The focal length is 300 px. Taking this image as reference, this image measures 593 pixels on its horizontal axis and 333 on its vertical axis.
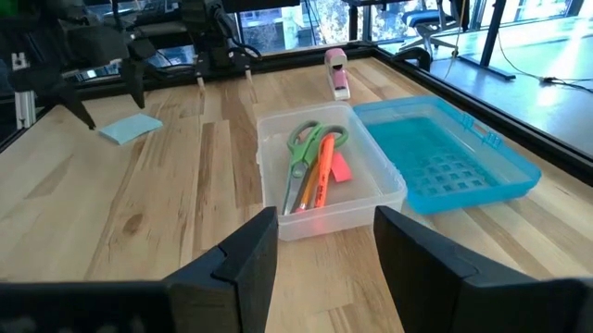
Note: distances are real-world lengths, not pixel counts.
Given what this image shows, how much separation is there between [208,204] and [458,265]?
0.999ft

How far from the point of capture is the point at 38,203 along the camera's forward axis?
36.1 centimetres

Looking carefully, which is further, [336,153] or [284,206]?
[336,153]

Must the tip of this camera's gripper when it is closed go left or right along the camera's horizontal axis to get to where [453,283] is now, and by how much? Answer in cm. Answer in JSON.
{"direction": "right", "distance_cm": 2.0}

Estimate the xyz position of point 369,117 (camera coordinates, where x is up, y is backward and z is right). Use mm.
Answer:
(76, -446, 99)

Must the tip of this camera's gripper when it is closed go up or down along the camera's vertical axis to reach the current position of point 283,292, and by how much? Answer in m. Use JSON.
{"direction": "down", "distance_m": 0.082}

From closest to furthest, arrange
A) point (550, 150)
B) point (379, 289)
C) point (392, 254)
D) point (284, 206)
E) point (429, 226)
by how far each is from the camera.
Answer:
point (392, 254)
point (379, 289)
point (429, 226)
point (284, 206)
point (550, 150)

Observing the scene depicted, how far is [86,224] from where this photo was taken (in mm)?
323

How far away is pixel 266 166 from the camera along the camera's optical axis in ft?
1.268

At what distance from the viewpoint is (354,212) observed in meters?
0.271

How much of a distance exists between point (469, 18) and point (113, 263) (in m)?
3.980

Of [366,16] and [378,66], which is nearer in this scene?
[378,66]

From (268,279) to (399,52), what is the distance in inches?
26.02

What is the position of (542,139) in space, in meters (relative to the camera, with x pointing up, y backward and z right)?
(0.035, -0.362, 0.291)

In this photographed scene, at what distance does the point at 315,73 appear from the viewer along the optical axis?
668mm

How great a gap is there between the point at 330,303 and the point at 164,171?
0.916ft

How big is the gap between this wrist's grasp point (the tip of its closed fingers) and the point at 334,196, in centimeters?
22.1

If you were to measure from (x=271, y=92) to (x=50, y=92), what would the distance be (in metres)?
0.339

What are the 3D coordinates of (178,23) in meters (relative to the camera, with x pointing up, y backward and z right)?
(0.303, -0.627, -0.258)

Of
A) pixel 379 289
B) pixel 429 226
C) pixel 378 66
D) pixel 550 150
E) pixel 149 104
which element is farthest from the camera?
pixel 378 66

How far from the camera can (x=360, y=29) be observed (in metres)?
3.242

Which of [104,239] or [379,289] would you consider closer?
[379,289]

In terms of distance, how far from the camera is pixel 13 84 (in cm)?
37.2

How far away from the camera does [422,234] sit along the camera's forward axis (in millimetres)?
81

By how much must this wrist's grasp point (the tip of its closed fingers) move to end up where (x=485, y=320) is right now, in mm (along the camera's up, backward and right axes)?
(-8, 57, 21)

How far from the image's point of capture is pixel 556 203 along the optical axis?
29.7 centimetres

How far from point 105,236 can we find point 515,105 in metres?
2.755
